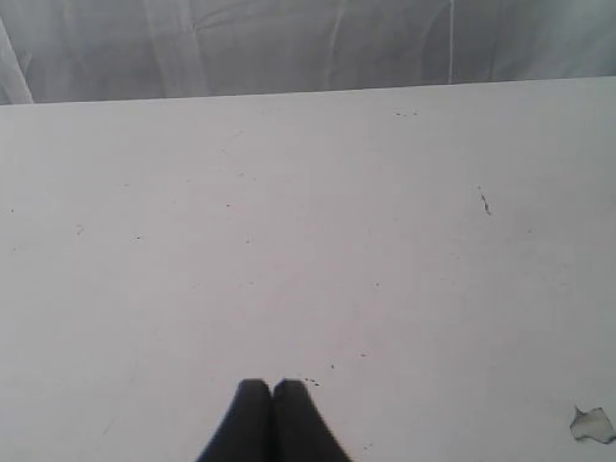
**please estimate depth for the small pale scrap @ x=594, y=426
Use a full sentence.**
The small pale scrap @ x=594, y=426 lies at roughly 29.9 centimeters from the camera.

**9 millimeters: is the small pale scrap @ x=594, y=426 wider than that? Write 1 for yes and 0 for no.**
1

